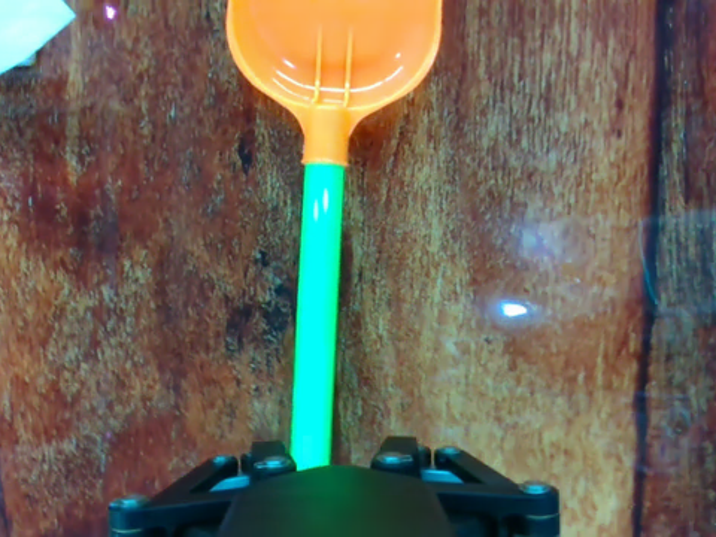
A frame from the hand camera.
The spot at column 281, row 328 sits 352 mm from the camera.
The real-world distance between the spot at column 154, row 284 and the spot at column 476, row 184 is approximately 176 mm.
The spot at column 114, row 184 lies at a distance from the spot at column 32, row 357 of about 101 mm.
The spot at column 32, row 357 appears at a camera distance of 351 mm.
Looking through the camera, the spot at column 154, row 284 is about 352 mm away.
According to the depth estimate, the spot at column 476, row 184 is 352 mm from the camera.
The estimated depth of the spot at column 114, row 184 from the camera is 352 mm.
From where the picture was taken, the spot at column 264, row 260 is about 352 mm away.
